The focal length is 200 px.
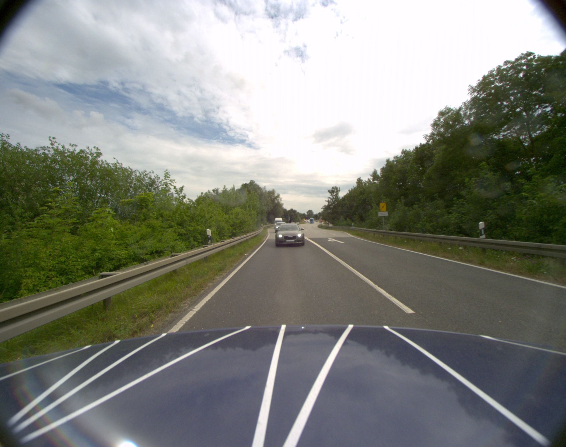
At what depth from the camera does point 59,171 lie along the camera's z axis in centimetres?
879

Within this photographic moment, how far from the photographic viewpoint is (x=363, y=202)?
1682 inches

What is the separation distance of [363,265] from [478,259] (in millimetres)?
3878

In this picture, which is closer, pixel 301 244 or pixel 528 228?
pixel 528 228

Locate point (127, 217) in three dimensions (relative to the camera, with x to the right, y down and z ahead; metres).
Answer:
(-8.00, -0.44, 10.14)

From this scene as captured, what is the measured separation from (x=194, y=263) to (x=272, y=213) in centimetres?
7212

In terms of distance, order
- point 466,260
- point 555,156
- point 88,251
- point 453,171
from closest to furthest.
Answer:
point 88,251, point 466,260, point 555,156, point 453,171

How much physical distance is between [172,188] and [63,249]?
609cm

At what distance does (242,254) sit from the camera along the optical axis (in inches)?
362

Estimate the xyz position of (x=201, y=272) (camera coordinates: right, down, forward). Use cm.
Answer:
(-249, 141, 601)

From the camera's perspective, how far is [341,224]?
1657 inches

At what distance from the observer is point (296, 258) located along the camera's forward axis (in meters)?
9.10

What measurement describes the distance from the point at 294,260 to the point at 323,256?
5.17 ft

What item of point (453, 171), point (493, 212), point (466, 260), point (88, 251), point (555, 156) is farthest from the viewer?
point (453, 171)

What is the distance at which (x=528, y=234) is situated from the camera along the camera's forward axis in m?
7.09

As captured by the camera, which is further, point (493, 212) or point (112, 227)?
point (493, 212)

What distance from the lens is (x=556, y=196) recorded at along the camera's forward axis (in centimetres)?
629

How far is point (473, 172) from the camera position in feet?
45.0

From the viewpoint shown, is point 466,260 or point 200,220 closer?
point 466,260

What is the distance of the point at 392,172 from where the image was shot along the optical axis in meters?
31.6

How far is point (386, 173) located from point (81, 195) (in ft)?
113

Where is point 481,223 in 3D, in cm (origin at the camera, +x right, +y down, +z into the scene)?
(954, -10, 960)

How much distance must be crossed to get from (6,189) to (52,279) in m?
5.96
